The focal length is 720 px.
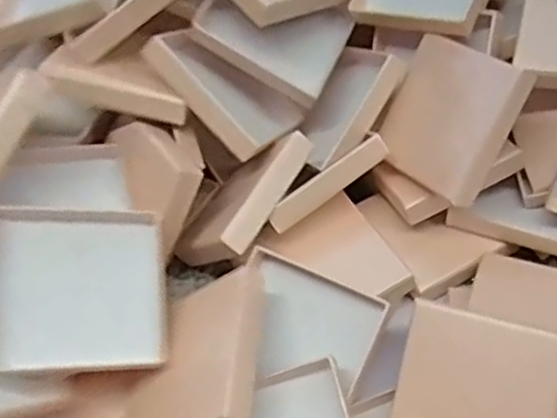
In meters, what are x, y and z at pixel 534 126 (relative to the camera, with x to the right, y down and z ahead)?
(0.145, -0.047, 0.397)

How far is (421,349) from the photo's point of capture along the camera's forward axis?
0.336 m

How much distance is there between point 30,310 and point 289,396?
0.708ft

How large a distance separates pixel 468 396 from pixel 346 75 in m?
0.204

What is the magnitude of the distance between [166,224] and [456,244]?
6.20 inches

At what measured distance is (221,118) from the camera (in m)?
0.381

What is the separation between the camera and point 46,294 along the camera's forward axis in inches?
19.17

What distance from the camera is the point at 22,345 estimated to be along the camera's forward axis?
47.0cm

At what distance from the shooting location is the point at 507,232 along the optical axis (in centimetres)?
38.7

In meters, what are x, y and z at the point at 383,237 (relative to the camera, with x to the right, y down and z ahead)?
(0.059, 0.016, 0.398)

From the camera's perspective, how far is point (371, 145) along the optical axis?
1.268 feet

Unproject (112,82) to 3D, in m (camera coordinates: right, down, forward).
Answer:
(-0.083, -0.064, 0.389)

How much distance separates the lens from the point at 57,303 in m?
0.490

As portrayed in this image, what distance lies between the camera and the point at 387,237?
0.398 meters

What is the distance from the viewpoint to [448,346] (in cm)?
33.1
